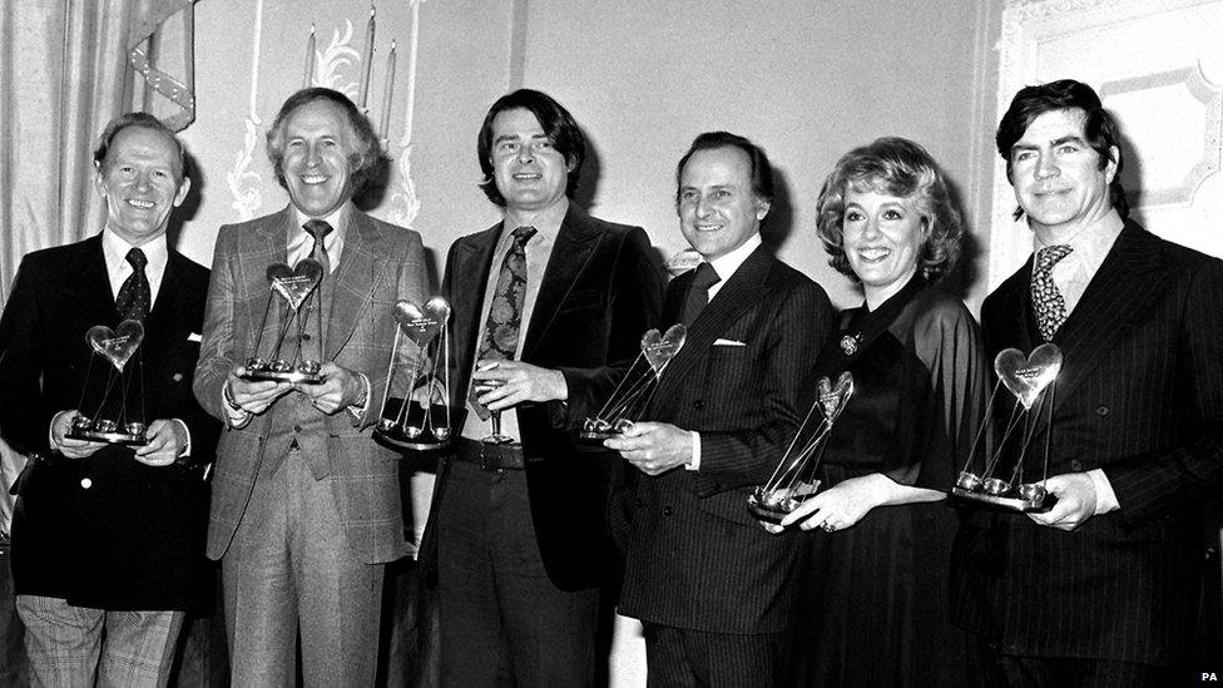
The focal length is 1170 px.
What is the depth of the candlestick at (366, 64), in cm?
433.2
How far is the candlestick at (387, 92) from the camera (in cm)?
442.0
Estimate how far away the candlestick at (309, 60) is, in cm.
412.9
